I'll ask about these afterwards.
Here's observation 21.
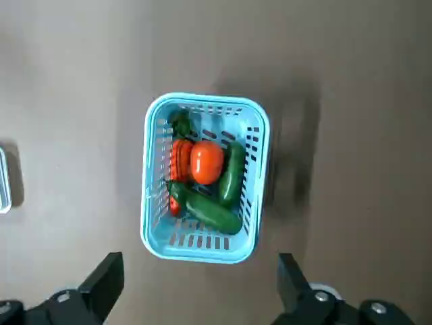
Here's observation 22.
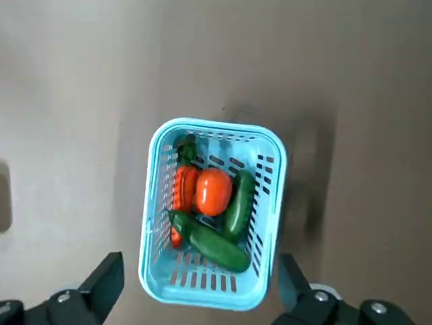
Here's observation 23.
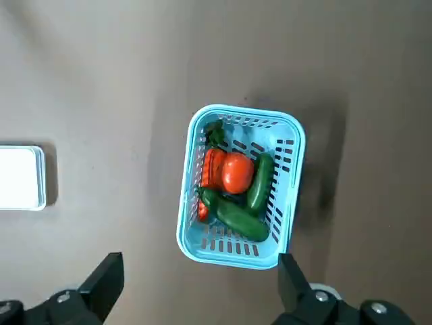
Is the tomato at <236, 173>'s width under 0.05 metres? Nope.
